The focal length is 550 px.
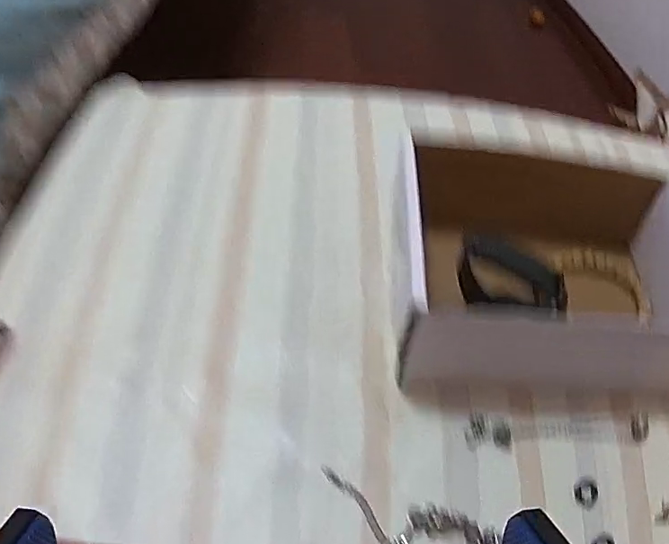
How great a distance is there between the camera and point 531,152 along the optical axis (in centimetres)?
30.5

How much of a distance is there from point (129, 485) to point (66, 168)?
0.262m

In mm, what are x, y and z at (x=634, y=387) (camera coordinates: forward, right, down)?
(277, 173, 59)

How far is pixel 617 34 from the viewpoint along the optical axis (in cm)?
131.7

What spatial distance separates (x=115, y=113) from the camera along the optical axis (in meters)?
0.433

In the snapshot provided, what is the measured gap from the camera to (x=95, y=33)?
1.865 ft

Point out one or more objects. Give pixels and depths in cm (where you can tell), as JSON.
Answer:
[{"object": "white cardboard box", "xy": [561, 355], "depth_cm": 25.2}, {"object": "black band", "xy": [512, 280]}, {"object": "table", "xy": [201, 301], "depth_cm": 31.2}]

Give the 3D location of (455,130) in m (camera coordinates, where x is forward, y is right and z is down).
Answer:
(0.426, 0.097, -0.114)

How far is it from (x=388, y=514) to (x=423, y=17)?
1.605 meters

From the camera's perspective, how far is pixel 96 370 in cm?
28.1

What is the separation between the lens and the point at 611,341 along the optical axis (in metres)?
0.240

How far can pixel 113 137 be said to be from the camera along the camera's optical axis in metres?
0.412

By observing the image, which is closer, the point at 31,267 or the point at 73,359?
the point at 73,359

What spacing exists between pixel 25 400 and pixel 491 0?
1.898 meters

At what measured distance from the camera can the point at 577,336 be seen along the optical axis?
23.8 cm

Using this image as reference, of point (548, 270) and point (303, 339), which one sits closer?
point (548, 270)

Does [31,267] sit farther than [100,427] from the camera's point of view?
Yes

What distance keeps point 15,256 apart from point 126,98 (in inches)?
7.40
